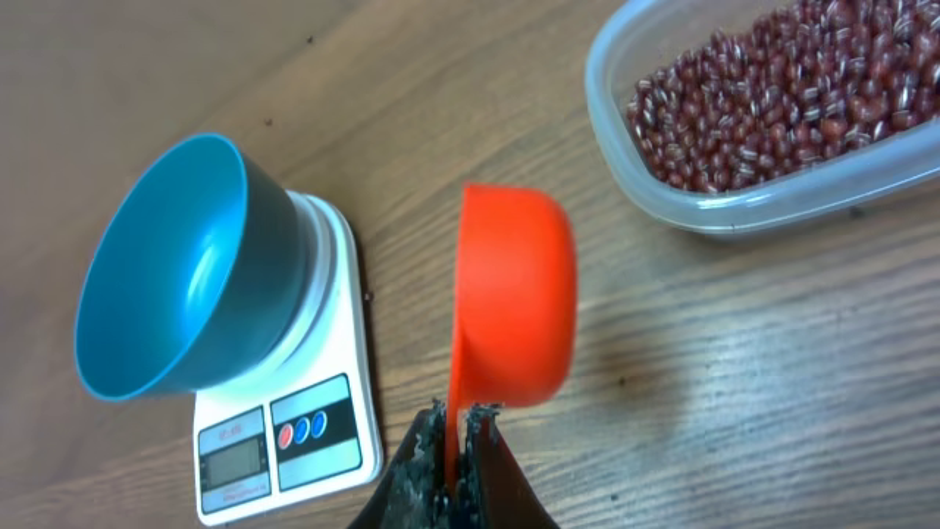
Query: teleop check: sideways distance from claw to the orange scoop at column 514, row 296? No need to be exact.
Result: 1 cm right.
Query: Estimate how much forward motion is left before the fingertips draw level with the orange scoop at column 514, row 296. No need to be exact.
Result: 1 cm.
Query: Give the vertical distance between the gripper's pointing direction and the orange scoop at column 514, row 296 in the hand-mounted camera view.
(A) 3 cm down
(B) 3 cm up
Result: B
